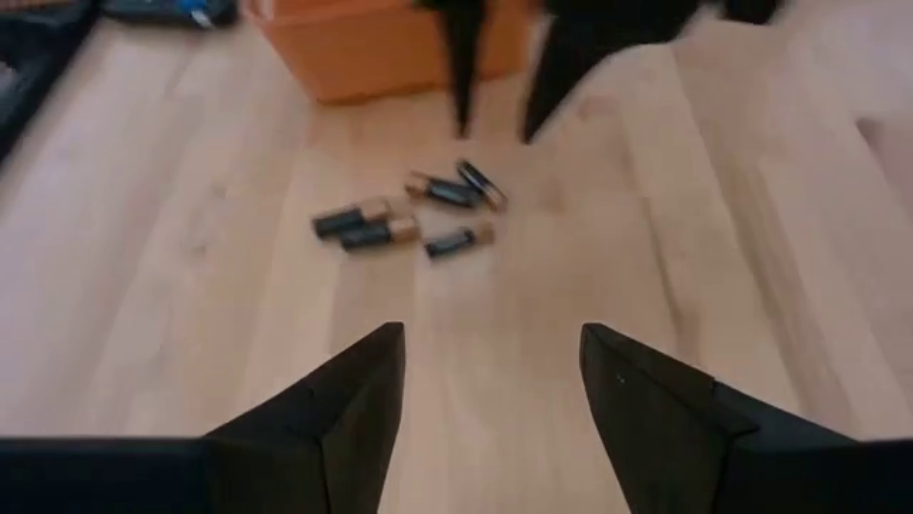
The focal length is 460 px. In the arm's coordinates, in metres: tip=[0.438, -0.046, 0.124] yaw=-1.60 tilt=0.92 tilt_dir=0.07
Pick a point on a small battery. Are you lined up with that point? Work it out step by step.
Small battery: at (477, 234)
Spot straight below the gripper: (517, 451)
Offset right in the image ≈ -0.017 m
Offset up in the image ≈ 0.127 m
Image right, in the arm's axes = (cos(yaw), sin(yaw)) = (cos(-1.60), sin(-1.60)) = (-0.029, -1.000)
Image up, in the arm's axes = (-sin(yaw), cos(yaw)) = (1.000, -0.029)
Move = offset right · image right + offset up · image up = -0.017 · (-0.029, -1.000) + 0.127 · (1.000, -0.029) = (0.127, 0.013) m
Goal = tip + move = (0.438, -0.046) + (0.127, 0.013) = (0.565, -0.033) m
Length of the move = √(0.127² + 0.013²) = 0.128 m
Lined up (within 0.02 m)? 0.128 ≥ 0.02, so no
